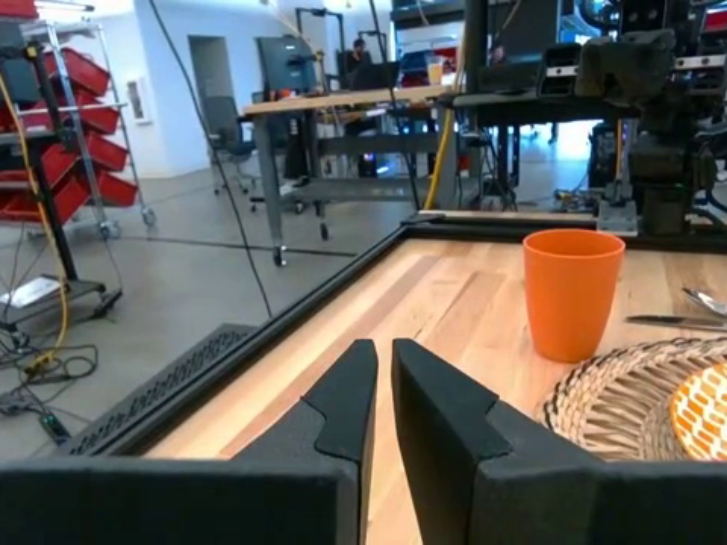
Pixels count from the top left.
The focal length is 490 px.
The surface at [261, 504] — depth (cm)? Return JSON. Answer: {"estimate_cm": 3.5}
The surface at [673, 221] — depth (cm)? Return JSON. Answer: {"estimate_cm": 65.7}
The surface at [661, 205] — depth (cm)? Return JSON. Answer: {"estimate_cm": 65.6}
